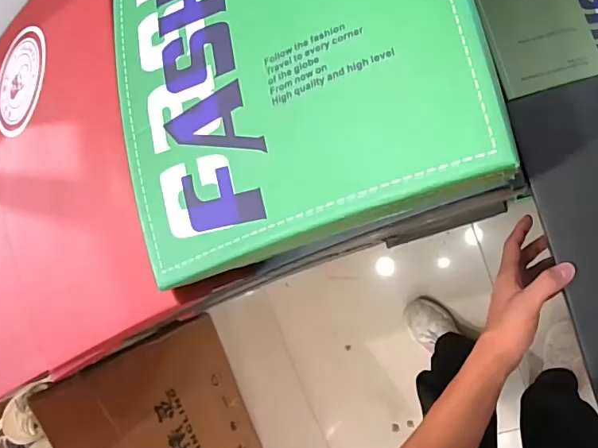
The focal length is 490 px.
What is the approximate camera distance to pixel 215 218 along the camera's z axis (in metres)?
0.265

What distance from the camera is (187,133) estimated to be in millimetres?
275

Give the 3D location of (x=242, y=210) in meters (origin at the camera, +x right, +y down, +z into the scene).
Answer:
(-0.030, -0.008, 0.257)

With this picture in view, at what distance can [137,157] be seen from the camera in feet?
0.956

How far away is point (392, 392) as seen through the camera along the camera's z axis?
49.79 inches

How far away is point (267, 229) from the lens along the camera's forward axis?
24.9 centimetres

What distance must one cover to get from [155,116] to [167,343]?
1129 millimetres

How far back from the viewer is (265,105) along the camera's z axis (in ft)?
0.822

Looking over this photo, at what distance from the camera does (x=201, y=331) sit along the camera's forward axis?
4.807 feet

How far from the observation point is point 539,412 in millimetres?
857

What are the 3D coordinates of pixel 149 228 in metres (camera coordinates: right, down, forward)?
(-0.092, 0.000, 0.287)

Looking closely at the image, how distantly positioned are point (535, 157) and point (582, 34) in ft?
0.713

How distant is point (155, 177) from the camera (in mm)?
286

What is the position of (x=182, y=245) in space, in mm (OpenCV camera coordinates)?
(-68, 10, 277)

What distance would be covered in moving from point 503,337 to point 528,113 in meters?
0.213
